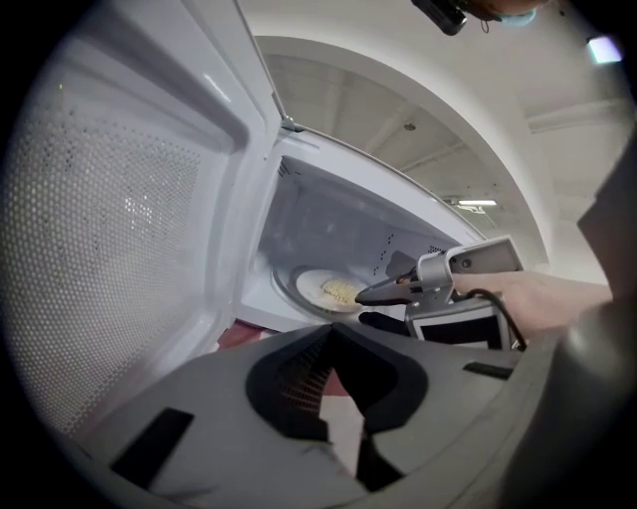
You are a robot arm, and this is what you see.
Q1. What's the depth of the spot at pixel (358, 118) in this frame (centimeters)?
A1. The spot at pixel (358, 118) sits about 213.2 centimeters away.

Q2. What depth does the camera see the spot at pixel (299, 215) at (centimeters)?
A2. It's about 38.1 centimeters away.

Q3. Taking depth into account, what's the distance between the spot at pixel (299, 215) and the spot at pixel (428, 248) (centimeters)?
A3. Looks like 30.8 centimeters.

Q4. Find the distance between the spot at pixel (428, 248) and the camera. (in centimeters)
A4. About 25.8 centimeters from the camera.

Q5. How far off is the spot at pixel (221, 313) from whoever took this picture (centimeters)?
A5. Looks like 12.9 centimeters.

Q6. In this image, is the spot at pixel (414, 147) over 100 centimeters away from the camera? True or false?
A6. True

